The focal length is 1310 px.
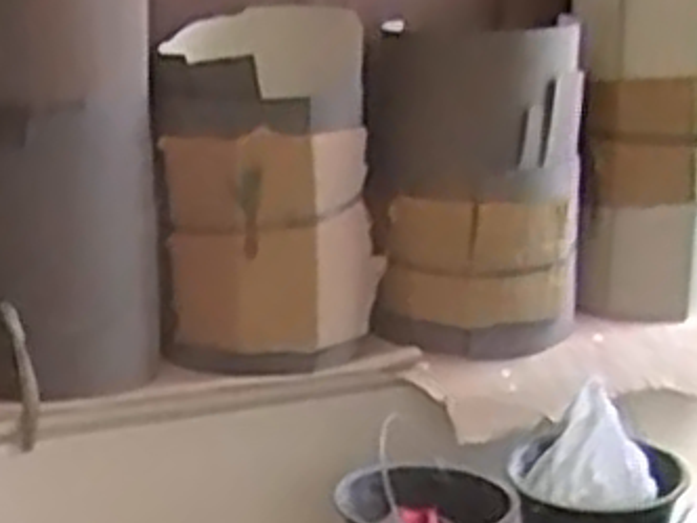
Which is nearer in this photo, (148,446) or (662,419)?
(148,446)

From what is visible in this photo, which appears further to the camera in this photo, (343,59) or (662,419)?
(662,419)

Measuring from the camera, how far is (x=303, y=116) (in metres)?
1.863

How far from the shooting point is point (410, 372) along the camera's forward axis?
81.07 inches

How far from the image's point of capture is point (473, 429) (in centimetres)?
204.2

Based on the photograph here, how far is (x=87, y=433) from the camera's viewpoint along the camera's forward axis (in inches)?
72.52

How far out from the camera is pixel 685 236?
7.240 ft

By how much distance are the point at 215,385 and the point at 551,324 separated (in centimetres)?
52.1

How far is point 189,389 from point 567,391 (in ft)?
1.912

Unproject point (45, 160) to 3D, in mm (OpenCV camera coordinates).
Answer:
(-426, -143, 1811)

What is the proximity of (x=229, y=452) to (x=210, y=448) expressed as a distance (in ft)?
0.105

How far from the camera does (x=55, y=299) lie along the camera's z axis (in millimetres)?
1851

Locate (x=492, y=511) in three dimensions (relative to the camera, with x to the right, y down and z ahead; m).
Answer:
(0.210, 0.369, 1.955)

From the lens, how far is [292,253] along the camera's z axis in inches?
77.04

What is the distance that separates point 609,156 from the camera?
7.201ft

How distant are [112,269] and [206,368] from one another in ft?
0.687

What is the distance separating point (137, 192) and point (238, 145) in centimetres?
18.5

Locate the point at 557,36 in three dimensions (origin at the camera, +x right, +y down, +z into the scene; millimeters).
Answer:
(303, -330, 2006)

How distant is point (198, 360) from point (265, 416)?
0.457ft

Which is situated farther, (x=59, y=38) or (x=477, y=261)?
(x=477, y=261)

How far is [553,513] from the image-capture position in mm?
1903
